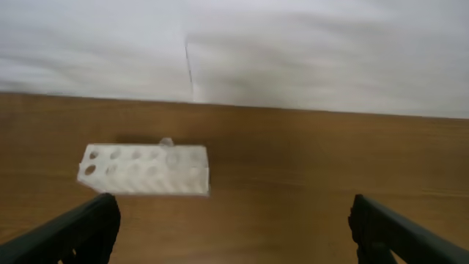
Roughly how long would you say the rack at column 143, row 170 is in inches? Number only.
=> 7.5
Looking at this photo, what's the depth of the rack at column 143, row 170 in inches? Number only.
=> 14.0
